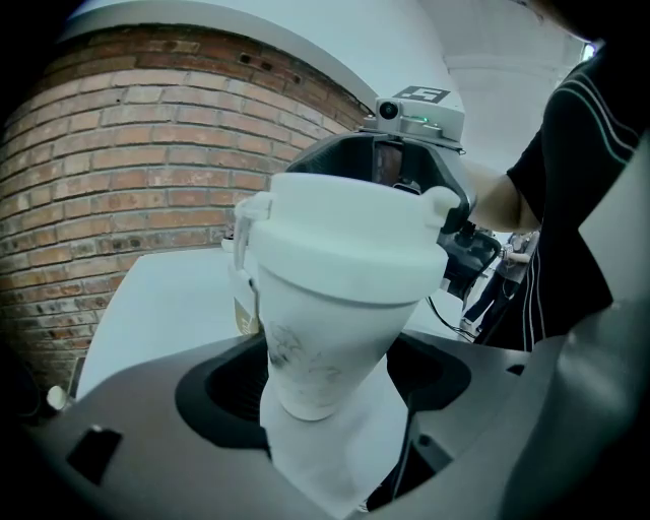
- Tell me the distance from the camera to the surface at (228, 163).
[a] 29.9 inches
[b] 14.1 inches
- b
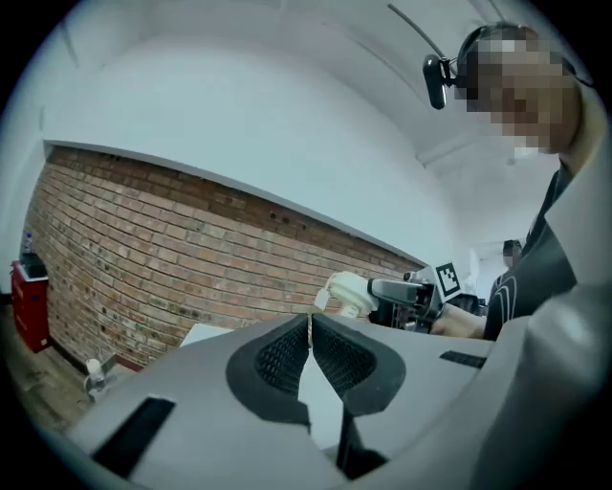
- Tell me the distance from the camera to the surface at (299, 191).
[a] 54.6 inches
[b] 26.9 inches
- b
